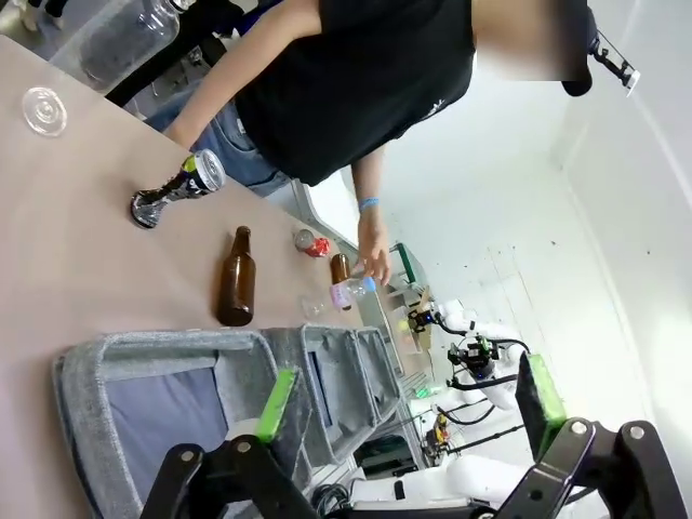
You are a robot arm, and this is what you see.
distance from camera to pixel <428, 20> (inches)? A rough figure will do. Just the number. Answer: 25
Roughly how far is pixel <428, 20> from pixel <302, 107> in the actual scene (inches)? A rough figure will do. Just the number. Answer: 12
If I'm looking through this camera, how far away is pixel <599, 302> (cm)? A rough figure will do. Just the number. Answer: 308
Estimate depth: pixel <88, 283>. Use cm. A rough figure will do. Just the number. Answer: 36
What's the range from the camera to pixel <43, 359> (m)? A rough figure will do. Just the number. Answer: 0.27
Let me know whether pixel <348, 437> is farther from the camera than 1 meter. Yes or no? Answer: No
